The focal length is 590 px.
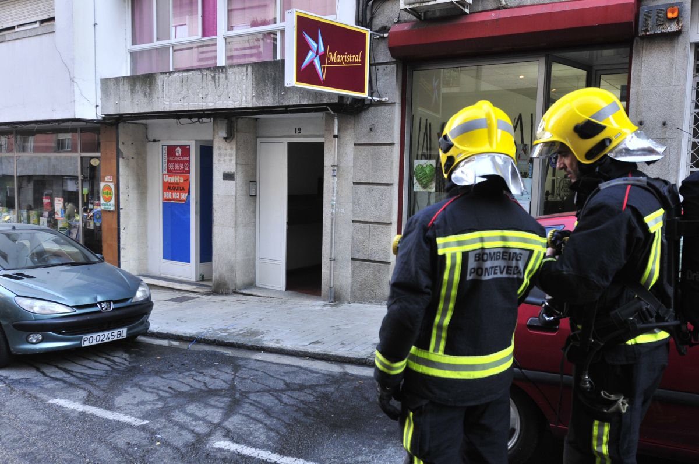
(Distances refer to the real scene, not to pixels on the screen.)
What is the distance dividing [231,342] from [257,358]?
638 mm

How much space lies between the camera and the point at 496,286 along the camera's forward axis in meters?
2.50

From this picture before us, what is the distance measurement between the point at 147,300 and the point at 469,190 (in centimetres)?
536

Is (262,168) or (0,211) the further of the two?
(0,211)

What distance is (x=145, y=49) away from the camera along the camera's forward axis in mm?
11438

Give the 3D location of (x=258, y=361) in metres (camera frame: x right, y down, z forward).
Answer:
(-0.99, 1.42, 6.48)

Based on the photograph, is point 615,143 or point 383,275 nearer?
point 615,143

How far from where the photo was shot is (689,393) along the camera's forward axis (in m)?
3.29

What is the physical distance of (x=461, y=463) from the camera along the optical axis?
2.52 m

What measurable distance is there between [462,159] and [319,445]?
8.53 ft

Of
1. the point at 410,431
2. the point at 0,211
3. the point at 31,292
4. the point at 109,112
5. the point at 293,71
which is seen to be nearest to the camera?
the point at 410,431

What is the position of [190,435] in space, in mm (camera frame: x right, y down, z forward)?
(-1186, 1511, 4402)

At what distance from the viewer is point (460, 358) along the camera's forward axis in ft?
8.07

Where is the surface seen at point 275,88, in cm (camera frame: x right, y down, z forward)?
(-117, -226, 930)

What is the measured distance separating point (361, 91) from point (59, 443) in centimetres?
581

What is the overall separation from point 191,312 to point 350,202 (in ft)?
9.54

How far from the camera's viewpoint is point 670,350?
128 inches

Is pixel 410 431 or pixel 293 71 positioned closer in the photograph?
pixel 410 431

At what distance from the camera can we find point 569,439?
2.75 meters

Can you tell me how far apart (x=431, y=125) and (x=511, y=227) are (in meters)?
6.44

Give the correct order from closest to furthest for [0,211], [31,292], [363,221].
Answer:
[31,292]
[363,221]
[0,211]

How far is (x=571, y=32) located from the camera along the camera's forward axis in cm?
708

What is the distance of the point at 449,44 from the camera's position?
792cm
